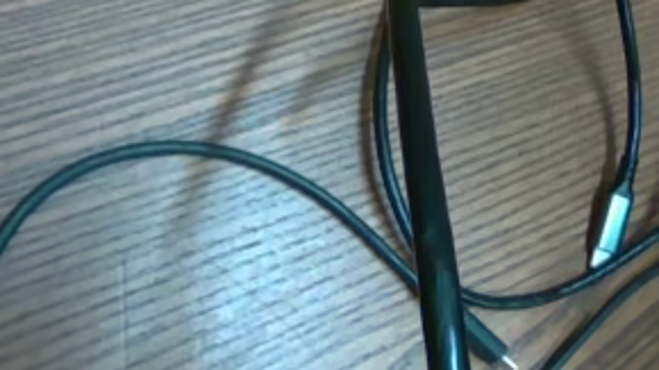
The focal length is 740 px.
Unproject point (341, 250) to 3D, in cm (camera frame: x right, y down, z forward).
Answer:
(0.5, 2.1, 23.4)

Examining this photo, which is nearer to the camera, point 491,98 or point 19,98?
point 19,98

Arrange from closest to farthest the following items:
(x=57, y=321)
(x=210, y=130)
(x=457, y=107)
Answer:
1. (x=57, y=321)
2. (x=210, y=130)
3. (x=457, y=107)

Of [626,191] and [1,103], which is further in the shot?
[626,191]

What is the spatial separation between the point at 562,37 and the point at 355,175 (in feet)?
0.33

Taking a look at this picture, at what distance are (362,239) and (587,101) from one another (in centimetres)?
10.5

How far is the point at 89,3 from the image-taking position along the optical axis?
233mm

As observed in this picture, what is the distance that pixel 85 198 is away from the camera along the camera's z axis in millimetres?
220

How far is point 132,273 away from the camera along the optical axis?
0.22 meters

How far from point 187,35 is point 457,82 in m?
0.09

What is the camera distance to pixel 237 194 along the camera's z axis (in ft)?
0.76

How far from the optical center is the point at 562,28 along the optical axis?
0.898ft

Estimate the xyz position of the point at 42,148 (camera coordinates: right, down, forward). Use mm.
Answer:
(-77, -10, 221)

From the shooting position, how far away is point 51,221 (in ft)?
0.71

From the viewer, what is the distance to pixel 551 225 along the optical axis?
0.834 ft

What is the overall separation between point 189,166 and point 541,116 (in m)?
0.12

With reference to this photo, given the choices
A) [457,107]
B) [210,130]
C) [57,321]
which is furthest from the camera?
[457,107]

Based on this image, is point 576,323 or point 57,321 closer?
point 57,321

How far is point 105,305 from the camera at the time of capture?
215 millimetres

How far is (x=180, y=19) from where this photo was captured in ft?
0.78

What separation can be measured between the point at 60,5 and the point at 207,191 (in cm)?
6.7

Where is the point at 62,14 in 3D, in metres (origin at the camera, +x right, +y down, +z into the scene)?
(-0.075, -0.049, 0.230)

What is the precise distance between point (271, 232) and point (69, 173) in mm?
57
